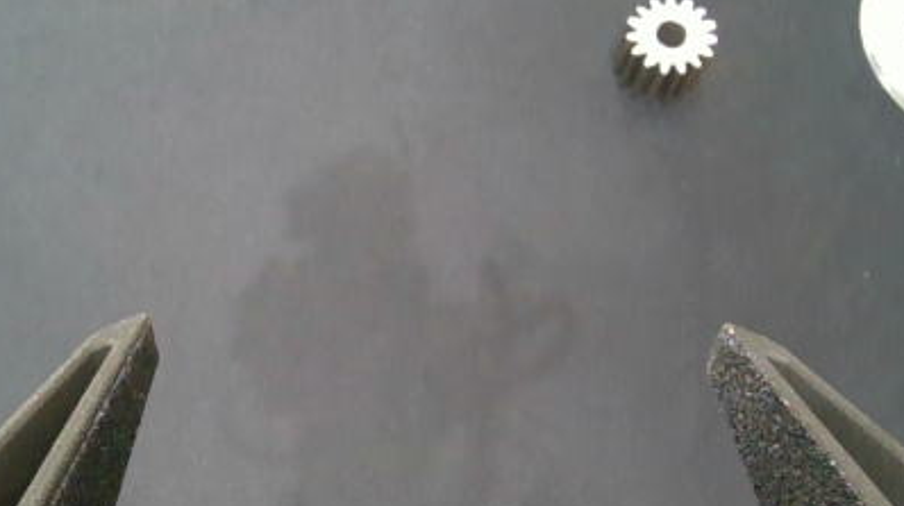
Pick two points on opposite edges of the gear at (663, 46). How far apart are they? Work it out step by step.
Real size ≈ 4.1 cm
Opposite edges: (628, 21), (698, 71)
Size in the image = sqrt((698 - 628)^2 + (71 - 21)^2) = 86 px
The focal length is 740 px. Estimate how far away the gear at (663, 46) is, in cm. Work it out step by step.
Depth = focal length * real size / size in the image = 740 * 4.1 / 86 = 35.3 cm
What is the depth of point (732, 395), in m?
0.120
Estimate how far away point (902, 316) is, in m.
0.342
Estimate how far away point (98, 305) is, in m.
0.359
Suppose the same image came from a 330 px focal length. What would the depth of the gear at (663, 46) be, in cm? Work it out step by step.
Depth = focal length * real size / size in the image = 330 * 4.1 / 86 = 15.7 cm
